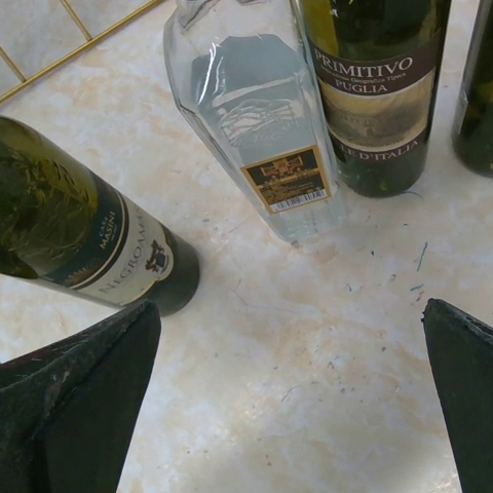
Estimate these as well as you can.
Input: Fingertips to the wine bottle at (2, 202), what's the distance?
A. 14.7 centimeters B. 27.4 centimeters
Output: A. 14.7 centimeters
